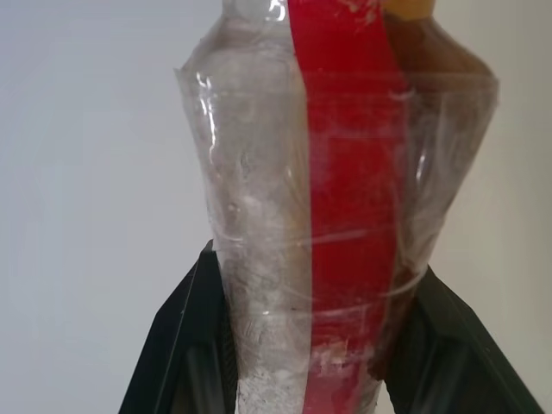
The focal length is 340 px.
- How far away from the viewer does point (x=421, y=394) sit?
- around 0.064 metres
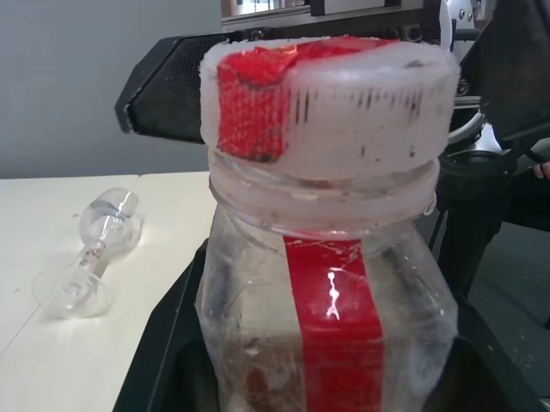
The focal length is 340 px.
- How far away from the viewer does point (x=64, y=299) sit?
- around 0.355 metres
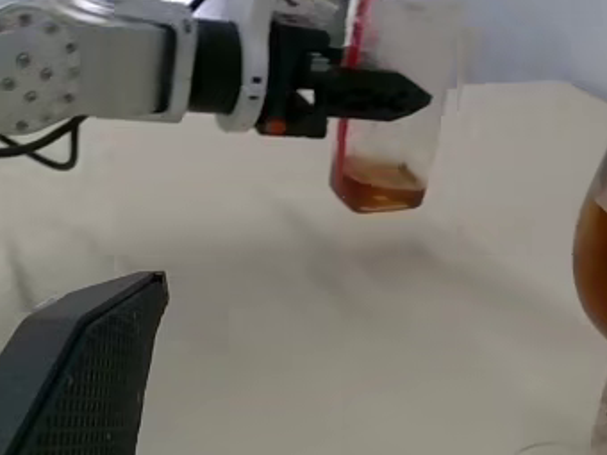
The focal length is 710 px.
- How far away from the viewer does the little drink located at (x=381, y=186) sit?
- around 0.422 metres
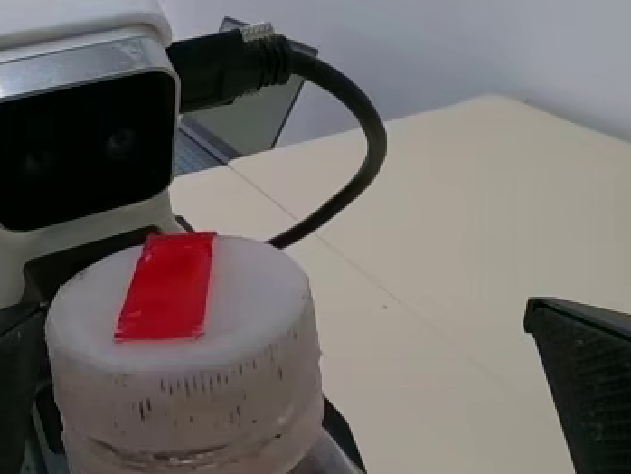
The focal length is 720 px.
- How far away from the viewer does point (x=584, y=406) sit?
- around 0.093 metres
